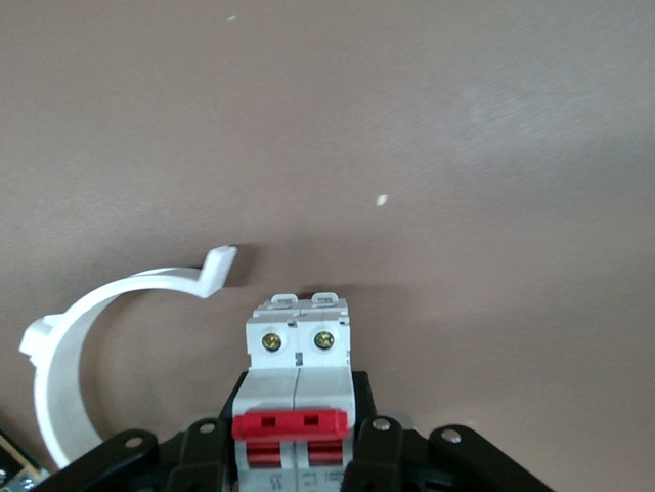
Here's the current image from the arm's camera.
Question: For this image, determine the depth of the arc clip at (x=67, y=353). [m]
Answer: about 0.187 m

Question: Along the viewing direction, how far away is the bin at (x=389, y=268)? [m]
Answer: The camera can't see the bin from here.

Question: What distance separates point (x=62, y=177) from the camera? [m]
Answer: about 0.187 m

